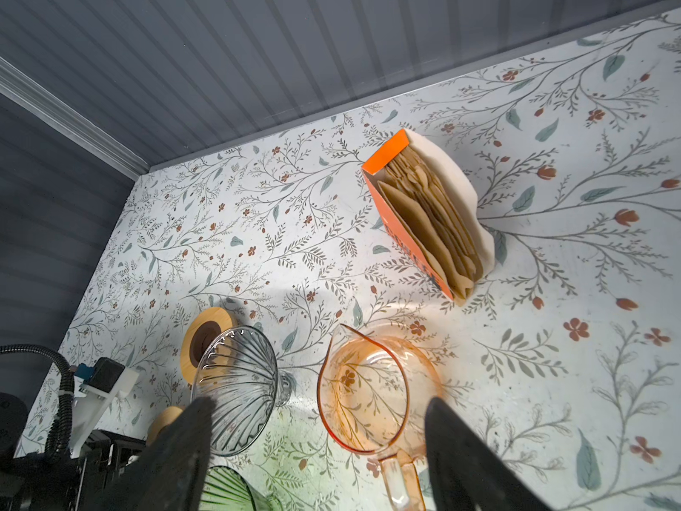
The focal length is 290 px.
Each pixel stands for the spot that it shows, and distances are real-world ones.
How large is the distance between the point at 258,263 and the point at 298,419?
214 mm

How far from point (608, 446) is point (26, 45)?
3.215 ft

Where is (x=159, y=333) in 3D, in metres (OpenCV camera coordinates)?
(-0.313, 0.126, 0.474)

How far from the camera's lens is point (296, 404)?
0.330m

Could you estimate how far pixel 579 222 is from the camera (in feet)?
0.937

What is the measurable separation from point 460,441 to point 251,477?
33.2 centimetres

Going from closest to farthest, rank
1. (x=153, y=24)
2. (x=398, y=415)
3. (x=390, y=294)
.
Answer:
(x=398, y=415)
(x=390, y=294)
(x=153, y=24)

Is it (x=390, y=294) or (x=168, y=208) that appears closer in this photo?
(x=390, y=294)

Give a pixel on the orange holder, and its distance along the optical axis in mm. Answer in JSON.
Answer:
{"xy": [385, 154], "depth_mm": 270}

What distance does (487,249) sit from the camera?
27.8 cm

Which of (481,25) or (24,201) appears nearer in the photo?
(481,25)

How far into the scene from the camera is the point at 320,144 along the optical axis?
48.1cm

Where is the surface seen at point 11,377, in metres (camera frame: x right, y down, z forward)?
(-0.693, 0.240, 0.553)

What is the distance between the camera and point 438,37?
413 millimetres

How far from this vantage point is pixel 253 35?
43.6 cm

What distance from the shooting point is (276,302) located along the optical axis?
15.59 inches

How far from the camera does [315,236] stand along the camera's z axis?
0.413m

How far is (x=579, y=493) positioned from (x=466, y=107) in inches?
14.85

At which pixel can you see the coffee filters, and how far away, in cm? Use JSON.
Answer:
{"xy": [433, 208], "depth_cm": 26.4}
